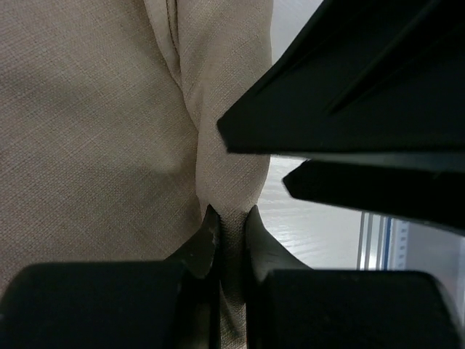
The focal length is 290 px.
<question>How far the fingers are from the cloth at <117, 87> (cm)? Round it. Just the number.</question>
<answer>8</answer>
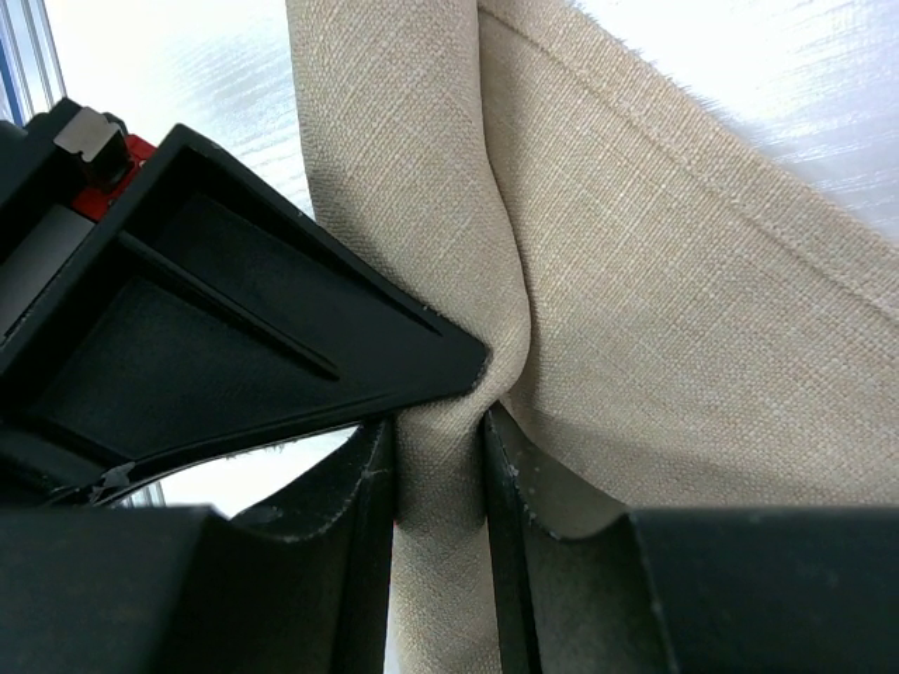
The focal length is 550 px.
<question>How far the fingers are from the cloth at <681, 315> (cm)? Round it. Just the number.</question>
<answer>7</answer>
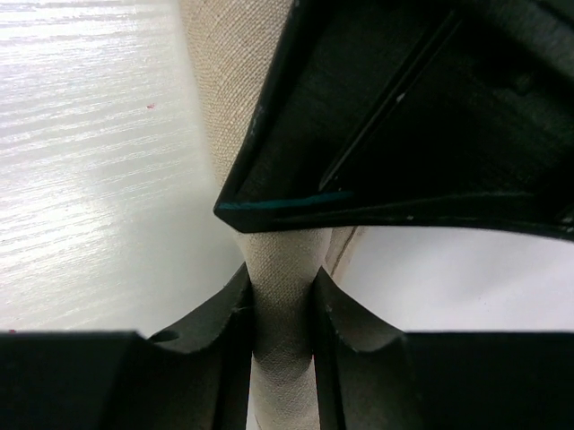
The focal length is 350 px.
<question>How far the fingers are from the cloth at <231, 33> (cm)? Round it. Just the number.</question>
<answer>9</answer>
